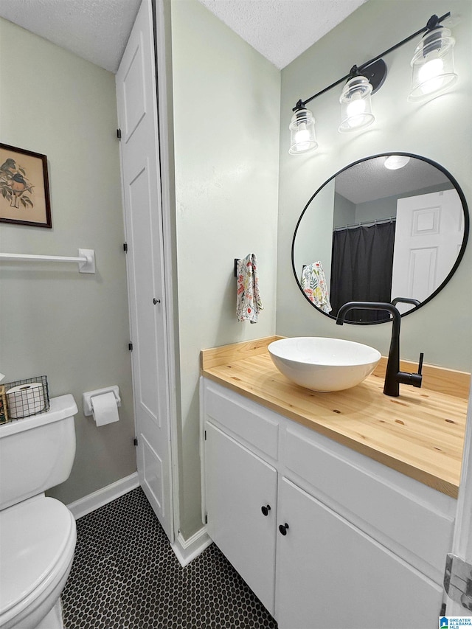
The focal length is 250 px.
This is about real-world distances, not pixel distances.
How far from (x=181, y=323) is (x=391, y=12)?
1.53 meters

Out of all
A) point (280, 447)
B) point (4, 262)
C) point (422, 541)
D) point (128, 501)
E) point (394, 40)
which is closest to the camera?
point (422, 541)

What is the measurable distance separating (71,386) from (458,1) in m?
2.34

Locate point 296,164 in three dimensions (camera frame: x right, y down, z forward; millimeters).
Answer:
(334, -831, 1402)

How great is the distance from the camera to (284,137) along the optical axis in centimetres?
145

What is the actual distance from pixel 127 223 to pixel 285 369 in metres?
1.24

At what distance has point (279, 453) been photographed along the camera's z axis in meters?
0.87

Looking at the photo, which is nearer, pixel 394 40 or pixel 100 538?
pixel 394 40

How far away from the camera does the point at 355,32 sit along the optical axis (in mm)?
1123

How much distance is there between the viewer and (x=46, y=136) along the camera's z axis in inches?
50.8

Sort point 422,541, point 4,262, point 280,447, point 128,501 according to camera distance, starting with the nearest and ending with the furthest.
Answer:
point 422,541 → point 280,447 → point 4,262 → point 128,501

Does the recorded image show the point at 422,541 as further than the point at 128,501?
No

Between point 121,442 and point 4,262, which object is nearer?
point 4,262

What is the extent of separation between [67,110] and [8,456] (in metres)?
1.69

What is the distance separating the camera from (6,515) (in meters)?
1.00

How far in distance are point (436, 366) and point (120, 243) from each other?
1.72 meters

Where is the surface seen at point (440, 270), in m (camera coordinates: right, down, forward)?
(0.79, -0.17, 0.97)

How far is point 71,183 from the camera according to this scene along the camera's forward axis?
1.38m

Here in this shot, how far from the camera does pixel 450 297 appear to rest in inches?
37.6

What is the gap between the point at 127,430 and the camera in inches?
65.9

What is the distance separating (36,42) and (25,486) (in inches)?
81.7

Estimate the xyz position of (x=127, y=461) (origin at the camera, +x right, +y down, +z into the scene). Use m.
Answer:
(-0.73, 0.99, 1.69)

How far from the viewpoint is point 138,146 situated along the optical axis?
49.5 inches
